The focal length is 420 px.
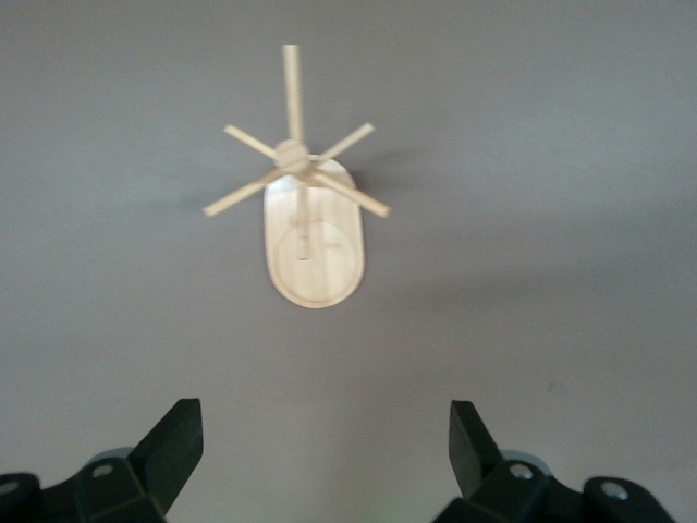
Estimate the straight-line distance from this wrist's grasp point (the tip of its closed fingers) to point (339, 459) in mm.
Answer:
563

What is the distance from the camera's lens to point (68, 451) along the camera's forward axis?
2.119 feet

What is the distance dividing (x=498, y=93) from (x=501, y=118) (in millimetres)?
35

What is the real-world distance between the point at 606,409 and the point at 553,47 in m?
0.564

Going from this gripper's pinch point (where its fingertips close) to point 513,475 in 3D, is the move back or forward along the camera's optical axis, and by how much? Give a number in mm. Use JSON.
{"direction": "back", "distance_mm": 61}

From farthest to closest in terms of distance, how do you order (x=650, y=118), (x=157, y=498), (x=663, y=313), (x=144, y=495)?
(x=663, y=313) → (x=650, y=118) → (x=157, y=498) → (x=144, y=495)

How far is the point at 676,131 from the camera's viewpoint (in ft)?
2.031

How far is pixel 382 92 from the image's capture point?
59.0 centimetres

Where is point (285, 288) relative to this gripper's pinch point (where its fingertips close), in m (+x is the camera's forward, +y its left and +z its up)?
(0.452, 0.086, 0.030)

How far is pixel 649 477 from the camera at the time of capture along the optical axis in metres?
0.703

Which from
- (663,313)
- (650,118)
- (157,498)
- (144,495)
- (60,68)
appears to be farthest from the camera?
(663,313)

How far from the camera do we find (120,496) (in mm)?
94

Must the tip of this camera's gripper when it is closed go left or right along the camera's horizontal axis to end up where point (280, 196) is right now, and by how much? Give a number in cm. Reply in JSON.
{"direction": "left", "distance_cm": 9.0}

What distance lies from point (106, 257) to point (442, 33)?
1.880 ft

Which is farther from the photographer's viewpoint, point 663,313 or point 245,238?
point 663,313

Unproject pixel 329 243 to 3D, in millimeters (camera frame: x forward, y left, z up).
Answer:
(609, 32, 33)

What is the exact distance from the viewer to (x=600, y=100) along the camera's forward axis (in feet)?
1.992

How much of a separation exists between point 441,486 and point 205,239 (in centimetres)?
54.3

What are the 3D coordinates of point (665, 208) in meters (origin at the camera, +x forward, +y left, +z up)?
(0.636, -0.477, 0.088)

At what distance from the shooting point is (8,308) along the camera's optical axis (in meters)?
0.608

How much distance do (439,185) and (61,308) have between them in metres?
0.581

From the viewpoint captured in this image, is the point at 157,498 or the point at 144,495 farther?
the point at 157,498

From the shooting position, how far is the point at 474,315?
64.6 cm

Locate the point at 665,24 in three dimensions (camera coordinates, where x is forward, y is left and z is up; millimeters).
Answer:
(596, -445, 343)

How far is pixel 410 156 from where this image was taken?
605 mm

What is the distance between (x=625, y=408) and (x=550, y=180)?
0.394 meters

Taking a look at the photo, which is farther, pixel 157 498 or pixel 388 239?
pixel 388 239
